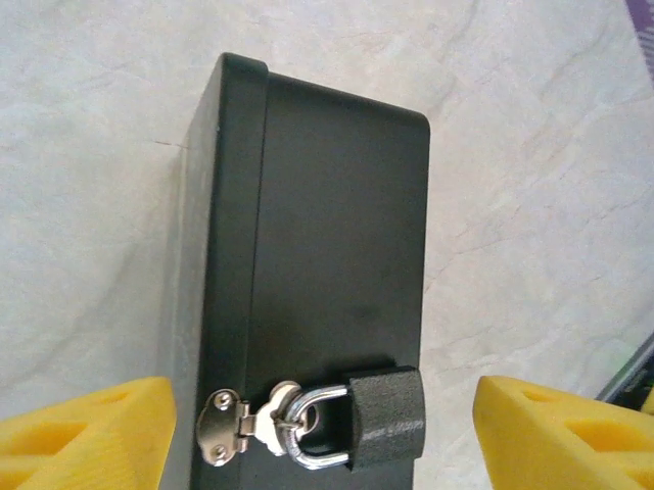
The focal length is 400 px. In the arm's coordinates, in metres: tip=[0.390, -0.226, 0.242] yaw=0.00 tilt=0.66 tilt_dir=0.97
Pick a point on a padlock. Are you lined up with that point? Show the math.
Padlock: at (384, 419)
Where the gripper would land, going straight down: (273, 363)
Error right in the image ≈ 0.034 m
Error up in the image ≈ -0.019 m
Image right, in the arm's axes = (cos(yaw), sin(yaw)) = (cos(0.00), sin(0.00)) = (1.000, 0.000)
Image up, in the arm's axes = (-sin(yaw), cos(yaw)) = (0.000, 1.000)
Move = error right * image right + error up * image up = 0.034 * (1.000, 0.000) + (-0.019) * (0.000, 1.000) = (0.034, -0.019) m
New position = tip + move = (0.390, -0.226) + (0.034, -0.019) = (0.424, -0.245) m
Distance to move = sqrt(0.034^2 + (-0.019)^2) = 0.039 m
Lined up (within 0.02 m)? 0.039 >= 0.02, so no
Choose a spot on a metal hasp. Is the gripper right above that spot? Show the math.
Metal hasp: at (225, 428)
Where the gripper would land, going straight down: (273, 363)
Error right in the image ≈ -0.016 m
Error up in the image ≈ -0.018 m
Image right, in the arm's axes = (cos(yaw), sin(yaw)) = (cos(0.00), sin(0.00)) = (1.000, 0.000)
Image up, in the arm's axes = (-sin(yaw), cos(yaw)) = (0.000, 1.000)
Move = error right * image right + error up * image up = -0.016 * (1.000, 0.000) + (-0.018) * (0.000, 1.000) = (-0.016, -0.018) m
New position = tip + move = (0.390, -0.226) + (-0.016, -0.018) = (0.374, -0.244) m
Distance to move = sqrt((-0.016)^2 + (-0.018)^2) = 0.024 m
Lined up (within 0.02 m)? 0.024 >= 0.02, so no
